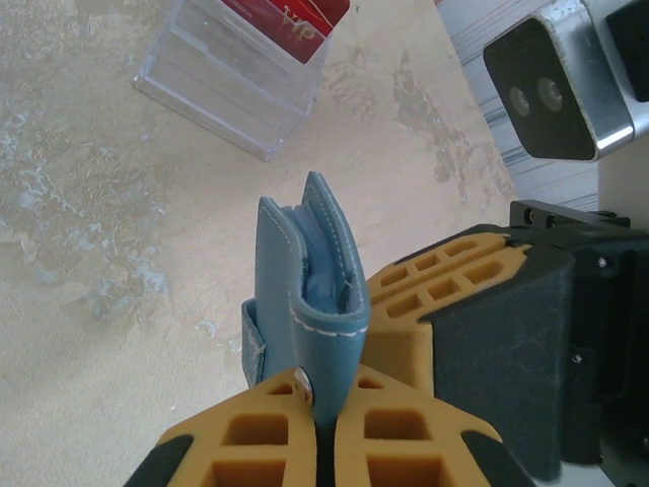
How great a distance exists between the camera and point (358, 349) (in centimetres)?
6.6

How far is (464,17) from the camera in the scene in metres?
0.631

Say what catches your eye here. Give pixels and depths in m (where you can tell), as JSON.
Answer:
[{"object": "card holder", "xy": [309, 269], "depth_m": 0.084}, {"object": "clear plastic case", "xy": [227, 77]}]

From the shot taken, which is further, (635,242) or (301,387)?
(635,242)

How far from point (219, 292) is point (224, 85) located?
0.154 meters

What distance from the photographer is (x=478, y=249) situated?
12.2 centimetres

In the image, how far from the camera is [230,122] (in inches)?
11.44

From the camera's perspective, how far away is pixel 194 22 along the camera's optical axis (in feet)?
0.944

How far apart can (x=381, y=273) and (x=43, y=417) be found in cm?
17.2

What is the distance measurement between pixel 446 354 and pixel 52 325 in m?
0.190

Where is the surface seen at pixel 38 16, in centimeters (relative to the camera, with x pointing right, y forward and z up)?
(-15.8, 21.9, 12.5)

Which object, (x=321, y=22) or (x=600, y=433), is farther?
(x=321, y=22)

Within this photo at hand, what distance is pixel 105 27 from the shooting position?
0.798 ft

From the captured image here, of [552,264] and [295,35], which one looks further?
[295,35]

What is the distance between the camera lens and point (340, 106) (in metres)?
0.381

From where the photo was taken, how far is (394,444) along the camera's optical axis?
0.061m

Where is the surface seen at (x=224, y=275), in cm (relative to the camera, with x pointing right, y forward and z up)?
(-6.3, 26.0, -2.3)

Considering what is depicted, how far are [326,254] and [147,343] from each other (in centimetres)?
17.3
